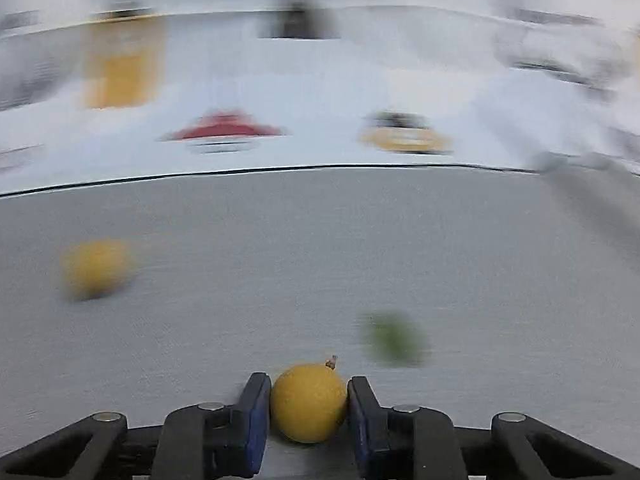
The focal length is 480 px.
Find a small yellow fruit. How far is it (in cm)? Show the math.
Pixel: (309, 393)
Edge pixels: (301, 364), (316, 442)
Span in the image = sqrt((316 - 301)**2 + (442 - 364)**2) = 79 px
Actual span ~ 2.3 cm
Depth = focal length * actual span / span in the image = 480 * 2.3 / 79 = 14.0 cm
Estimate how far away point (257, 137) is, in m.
0.348
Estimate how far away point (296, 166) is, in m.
0.312
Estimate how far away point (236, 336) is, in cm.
19.3
